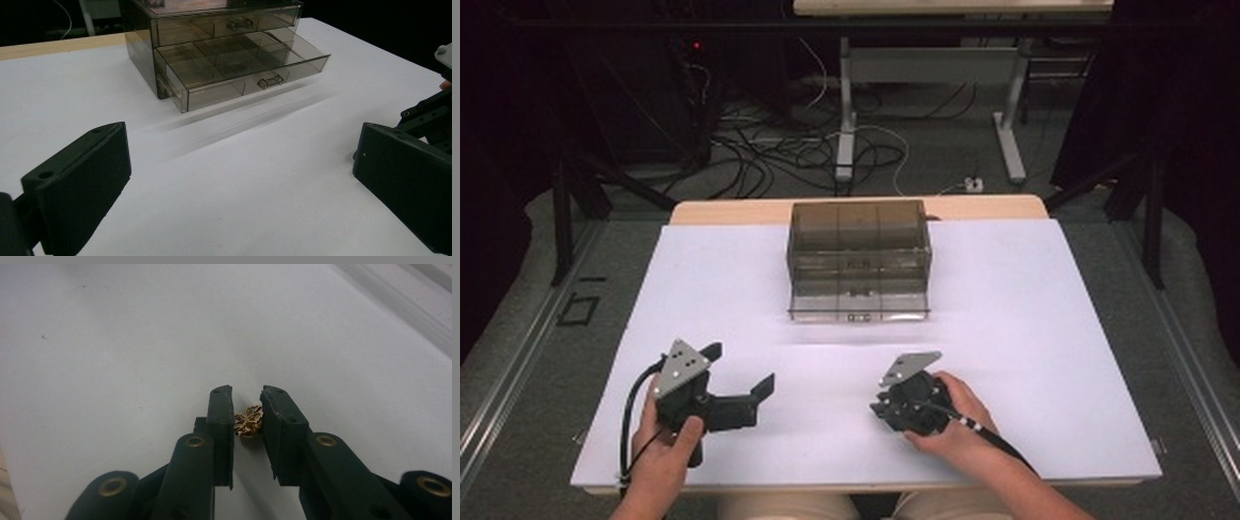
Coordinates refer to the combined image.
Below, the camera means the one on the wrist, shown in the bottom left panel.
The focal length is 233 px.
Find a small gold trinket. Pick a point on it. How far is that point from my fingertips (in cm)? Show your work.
Where the fingertips would meet: at (244, 405), depth: about 11.2 cm
Small gold trinket: at (248, 421), depth: about 9.3 cm
Ahead = object depth - fingertip depth = 9.3 - 11.2 = -1.9 cm
Right of the fingertips: about 0.1 cm
Down from the fingertips: about 0.5 cm
Total distance = sqrt(ahead^2 + right^2 + down^2) = sqrt((-1.9)^2 + 0.1^2 + 0.5^2) = 2.0 cm
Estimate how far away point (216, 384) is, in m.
0.123
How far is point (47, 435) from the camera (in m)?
0.115
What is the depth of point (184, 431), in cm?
11.4
